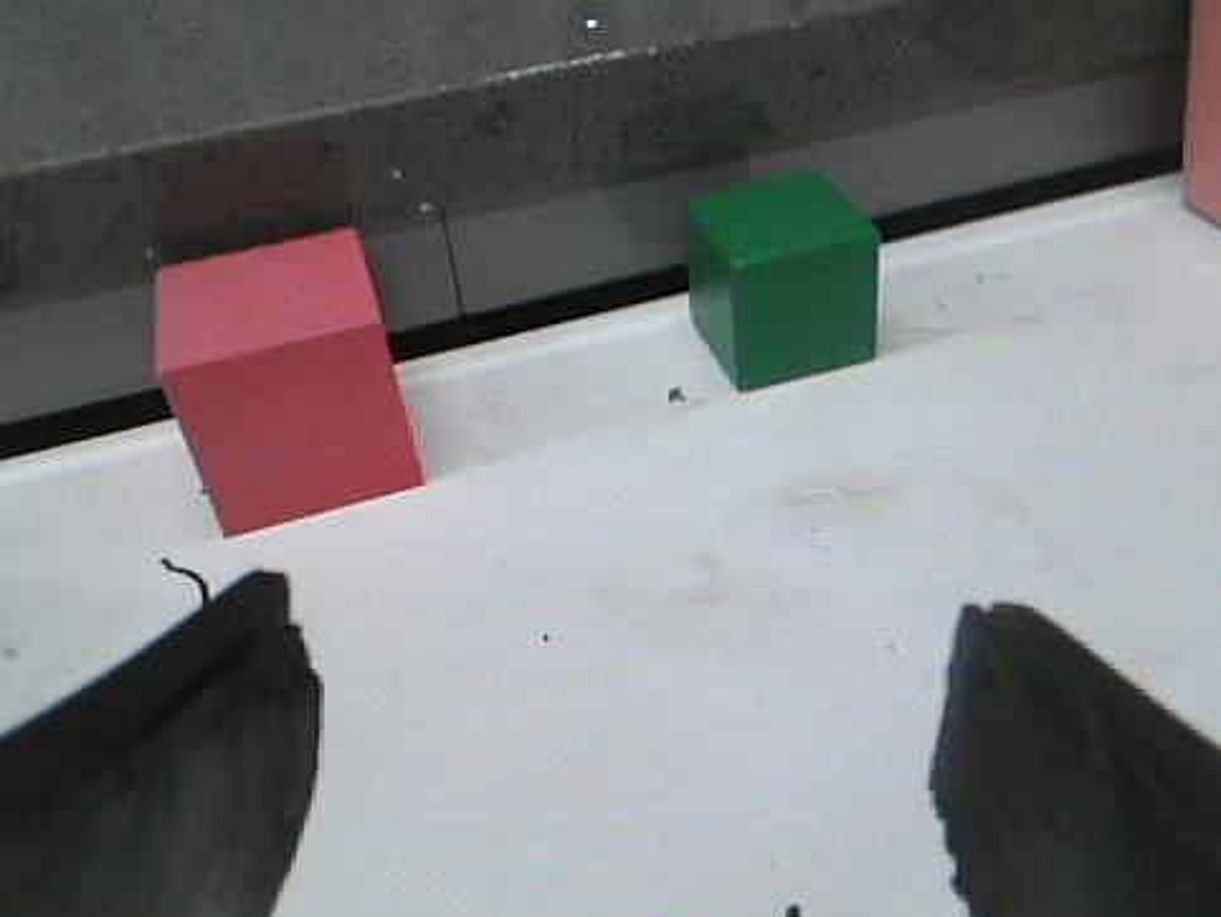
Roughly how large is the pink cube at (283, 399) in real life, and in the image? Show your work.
Real span ≈ 8.1 cm
Edges: (244, 251), (314, 513)
Span in the image = √((314 − 244)² + (513 − 251)²) = 271 px
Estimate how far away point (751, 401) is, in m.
0.393
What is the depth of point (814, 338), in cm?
39.2
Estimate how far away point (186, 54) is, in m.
0.422
